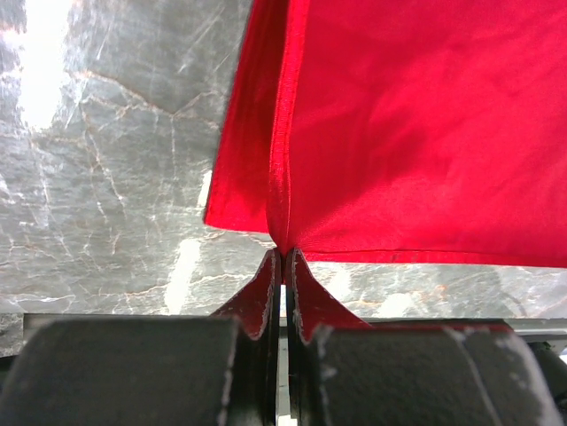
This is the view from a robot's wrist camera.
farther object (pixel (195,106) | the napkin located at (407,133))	napkin located at (407,133)
